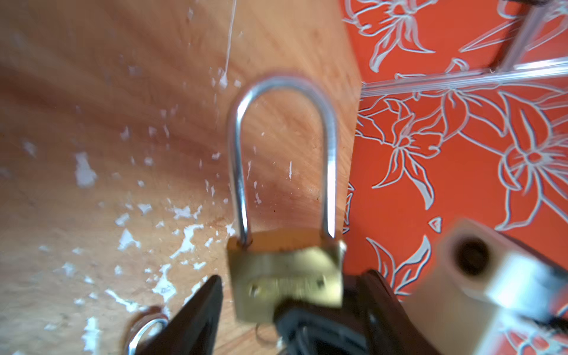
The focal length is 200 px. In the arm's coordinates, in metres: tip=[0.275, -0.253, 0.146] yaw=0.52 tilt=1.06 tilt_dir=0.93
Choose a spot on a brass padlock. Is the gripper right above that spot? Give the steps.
Brass padlock: at (285, 276)
Where the gripper would land: (282, 283)
Offset right in the picture ≈ 0.001 m
Offset up in the picture ≈ 0.004 m
Picture right, in the arm's axes = (cos(yaw), sin(yaw)) = (cos(0.52), sin(0.52)) = (0.868, 0.497)
Picture up, in the arm's axes = (-sin(yaw), cos(yaw)) = (-0.497, 0.868)
Move = offset right * picture right + offset up * picture up = 0.001 * (0.868, 0.497) + 0.004 * (-0.497, 0.868) = (-0.001, 0.004) m
Target = tip + move = (0.275, -0.253) + (-0.001, 0.004) = (0.274, -0.249) m
Distance to move = sqrt((-0.001)^2 + 0.004^2) = 0.004 m
Lined up (within 0.02 m)? 0.004 < 0.02, so yes
